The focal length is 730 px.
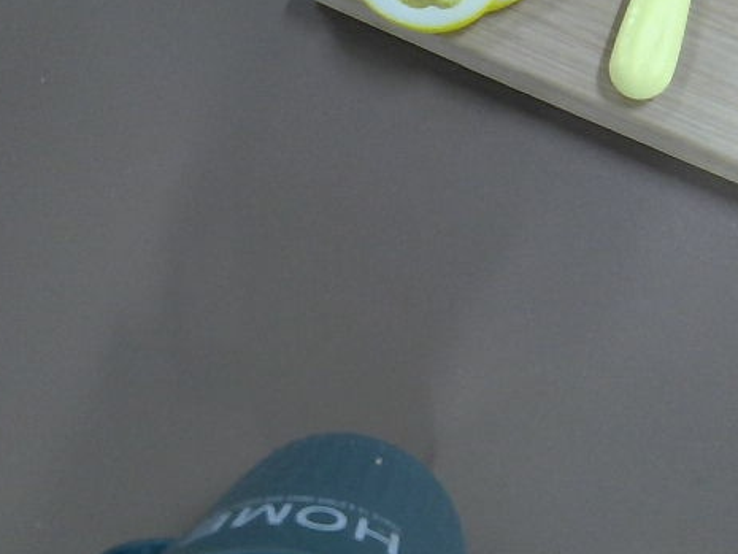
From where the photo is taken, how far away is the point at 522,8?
0.865ft

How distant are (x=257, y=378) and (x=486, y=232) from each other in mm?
102

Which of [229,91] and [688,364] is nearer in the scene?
[688,364]

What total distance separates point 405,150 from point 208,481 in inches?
5.73

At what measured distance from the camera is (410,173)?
11.02 inches

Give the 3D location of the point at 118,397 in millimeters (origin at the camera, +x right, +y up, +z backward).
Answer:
(-95, -46, -283)

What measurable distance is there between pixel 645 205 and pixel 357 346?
0.393ft

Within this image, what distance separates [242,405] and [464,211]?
11.1 cm

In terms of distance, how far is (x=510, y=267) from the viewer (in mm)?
273

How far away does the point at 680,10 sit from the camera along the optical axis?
0.823 feet

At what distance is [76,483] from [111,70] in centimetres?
15.9

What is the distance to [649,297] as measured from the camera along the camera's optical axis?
0.876 ft

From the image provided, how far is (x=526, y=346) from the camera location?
0.270 metres

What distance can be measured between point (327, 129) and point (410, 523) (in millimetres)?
161

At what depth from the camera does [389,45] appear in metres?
0.285

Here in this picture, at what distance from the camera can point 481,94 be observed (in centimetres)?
28.0

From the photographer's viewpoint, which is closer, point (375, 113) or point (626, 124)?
point (626, 124)

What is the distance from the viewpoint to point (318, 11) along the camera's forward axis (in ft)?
0.949

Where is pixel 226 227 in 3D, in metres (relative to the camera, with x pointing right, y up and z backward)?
(-0.054, 0.019, -0.285)

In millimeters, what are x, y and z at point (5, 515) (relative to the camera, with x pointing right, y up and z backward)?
(-138, -91, -283)
